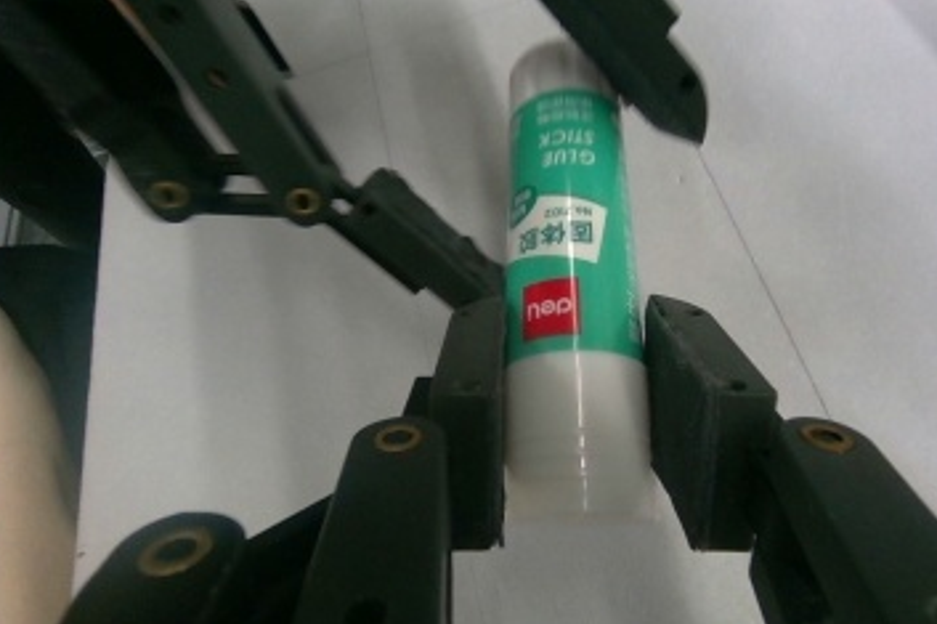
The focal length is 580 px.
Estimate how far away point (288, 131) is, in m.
0.101
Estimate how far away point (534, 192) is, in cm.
9.2
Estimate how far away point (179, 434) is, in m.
0.166
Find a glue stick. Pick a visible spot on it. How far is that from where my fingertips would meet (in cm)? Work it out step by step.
Where the fingertips would meet: at (570, 346), depth ≈ 11.2 cm
Glue stick: at (577, 450), depth ≈ 7.8 cm
Ahead = object depth - fingertip depth = 7.8 - 11.2 = -3.4 cm
Right of the fingertips ≈ -0.2 cm
Down from the fingertips ≈ 1.2 cm
Straight-line distance = √(ahead² + right² + down²) = √((-3.4)² + (-0.2)² + 1.2²) = 3.6 cm
